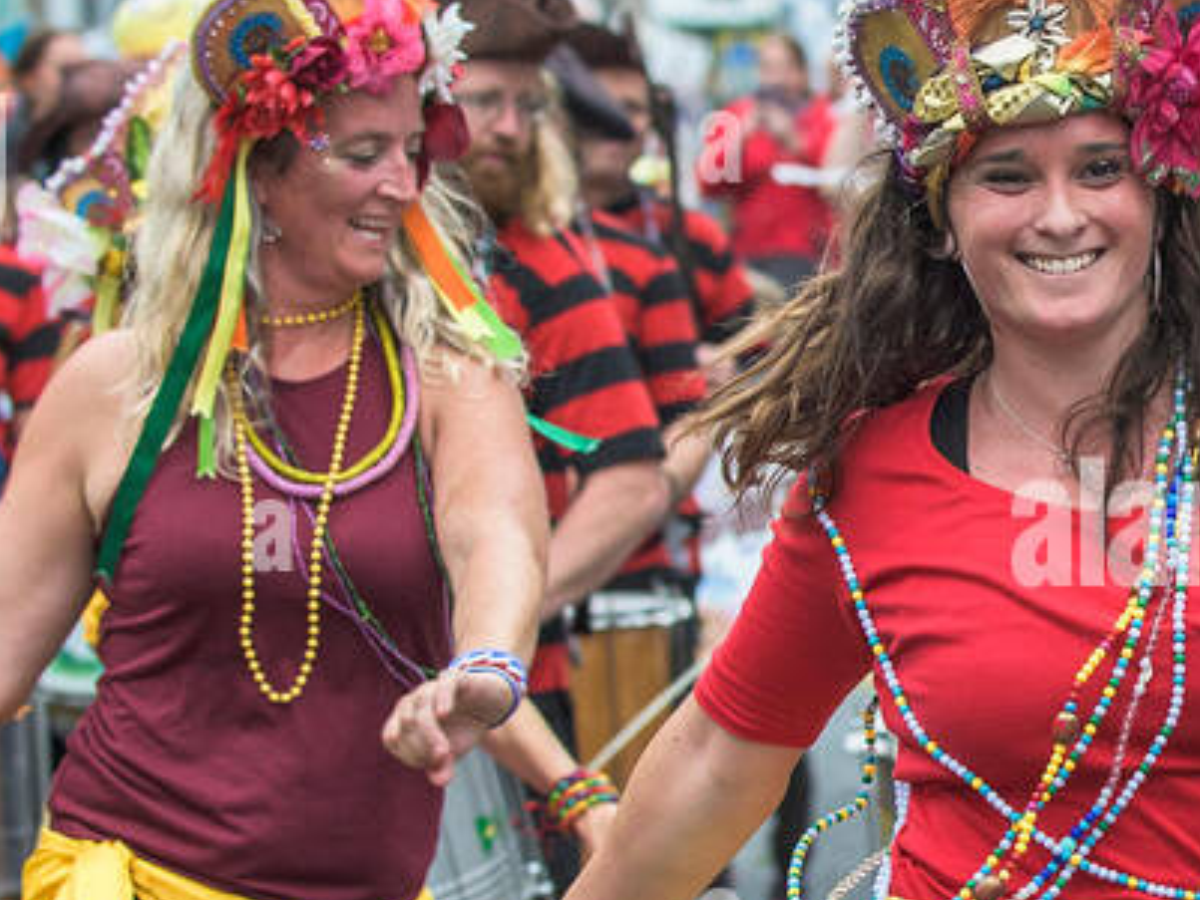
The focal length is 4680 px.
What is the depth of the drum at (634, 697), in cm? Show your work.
Opposite edges: (636, 586), (619, 791)
Physical size ~ 38.1 cm
Size in the image = sqrt((636 - 619)**2 + (791 - 586)**2) = 206 px
Depth = focal length * physical size / size in the image = 4680 * 38.1 / 206 = 865.6 cm
